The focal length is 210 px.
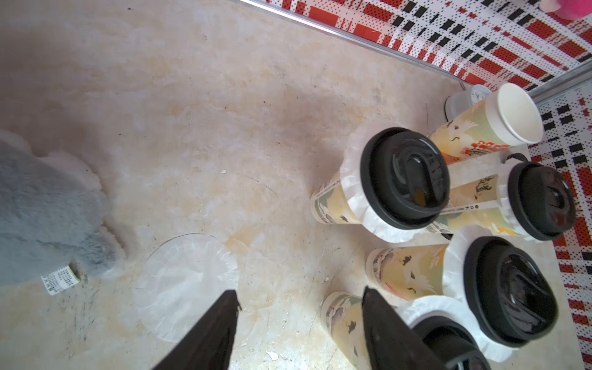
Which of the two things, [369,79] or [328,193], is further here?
[369,79]

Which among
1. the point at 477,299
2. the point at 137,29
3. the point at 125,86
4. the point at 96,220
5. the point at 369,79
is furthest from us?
the point at 369,79

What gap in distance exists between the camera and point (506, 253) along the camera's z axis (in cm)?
18.6

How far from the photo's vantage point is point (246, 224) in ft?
1.005

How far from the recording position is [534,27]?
47.5cm

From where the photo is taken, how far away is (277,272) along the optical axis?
304 mm

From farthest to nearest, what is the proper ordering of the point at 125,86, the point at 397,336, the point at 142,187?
the point at 125,86
the point at 142,187
the point at 397,336

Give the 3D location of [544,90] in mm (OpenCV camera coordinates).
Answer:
(722, -254, 609)

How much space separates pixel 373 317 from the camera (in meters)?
0.079

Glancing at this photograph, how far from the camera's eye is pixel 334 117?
401 millimetres

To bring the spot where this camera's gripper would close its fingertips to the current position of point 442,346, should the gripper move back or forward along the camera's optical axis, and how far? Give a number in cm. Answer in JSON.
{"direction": "forward", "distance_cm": 5.7}

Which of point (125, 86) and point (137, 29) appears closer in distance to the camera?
point (125, 86)

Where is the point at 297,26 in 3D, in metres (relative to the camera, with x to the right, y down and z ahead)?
(-0.004, -0.301, 0.427)

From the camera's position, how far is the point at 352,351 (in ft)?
0.703

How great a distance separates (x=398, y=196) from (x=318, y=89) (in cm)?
30.4

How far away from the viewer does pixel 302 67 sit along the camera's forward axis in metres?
0.406

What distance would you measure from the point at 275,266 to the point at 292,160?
160mm

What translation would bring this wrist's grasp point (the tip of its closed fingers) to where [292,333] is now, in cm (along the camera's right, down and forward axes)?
(-0.9, 14.8, 19.6)

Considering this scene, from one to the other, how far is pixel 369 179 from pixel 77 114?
0.375 metres

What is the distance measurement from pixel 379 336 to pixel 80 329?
326mm

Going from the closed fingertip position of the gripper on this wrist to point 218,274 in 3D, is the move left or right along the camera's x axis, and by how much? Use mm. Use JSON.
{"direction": "left", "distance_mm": 108}

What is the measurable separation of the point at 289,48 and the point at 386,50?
249mm

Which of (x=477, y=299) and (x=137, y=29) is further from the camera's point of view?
(x=137, y=29)

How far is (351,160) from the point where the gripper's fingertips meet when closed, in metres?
0.127

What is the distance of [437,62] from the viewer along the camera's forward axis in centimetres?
57.1

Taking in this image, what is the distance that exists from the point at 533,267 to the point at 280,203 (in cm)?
28.6

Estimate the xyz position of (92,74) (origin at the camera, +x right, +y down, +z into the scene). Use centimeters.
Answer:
(-28.9, -14.1, 29.0)
